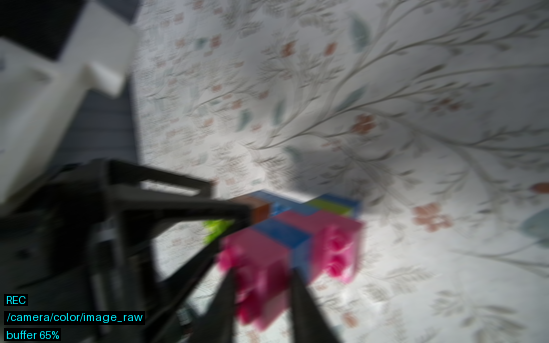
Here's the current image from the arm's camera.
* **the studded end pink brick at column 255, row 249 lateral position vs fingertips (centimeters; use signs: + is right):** -0.6
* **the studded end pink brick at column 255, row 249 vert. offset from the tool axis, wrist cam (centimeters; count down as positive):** -1.4
